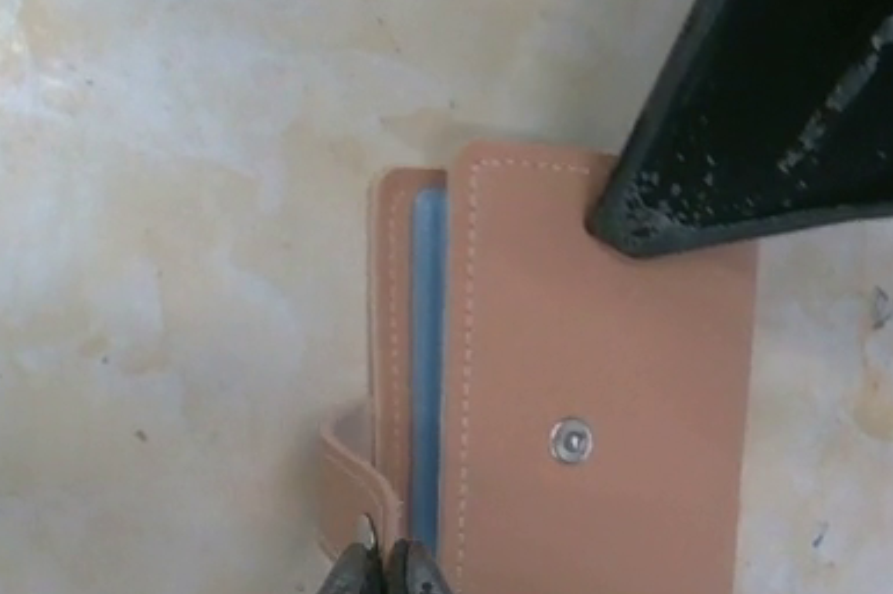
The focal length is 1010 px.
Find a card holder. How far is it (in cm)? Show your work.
Position in the image: (599, 342)
Endpoints: (350, 410), (743, 438)
Apparent size = √((743 - 350)² + (438 - 410)²) = 394 px
Real size ≈ 8.1 cm
Depth = focal length × real size / apparent size = 1010 × 8.1 / 394 = 20.8 cm
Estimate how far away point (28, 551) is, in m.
0.172
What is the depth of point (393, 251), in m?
0.187
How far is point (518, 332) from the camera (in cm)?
18.2
